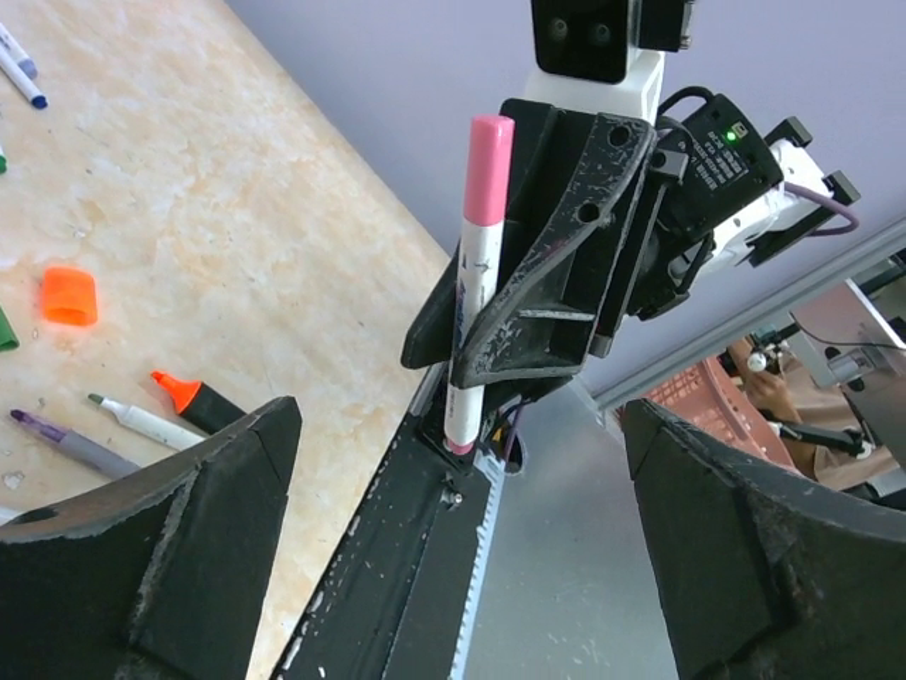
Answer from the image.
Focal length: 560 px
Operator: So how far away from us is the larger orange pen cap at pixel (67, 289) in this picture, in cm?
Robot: I'd say 31.6 cm.
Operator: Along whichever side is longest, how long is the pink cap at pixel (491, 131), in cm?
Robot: Around 3.0 cm long.
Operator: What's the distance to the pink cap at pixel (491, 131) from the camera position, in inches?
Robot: Close to 5.9 in.
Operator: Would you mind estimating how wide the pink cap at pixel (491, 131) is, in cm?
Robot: Close to 1.2 cm.
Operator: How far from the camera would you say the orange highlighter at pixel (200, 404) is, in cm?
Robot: Estimated at 34.0 cm.
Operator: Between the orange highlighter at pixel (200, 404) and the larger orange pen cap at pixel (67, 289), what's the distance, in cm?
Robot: They're about 9.9 cm apart.
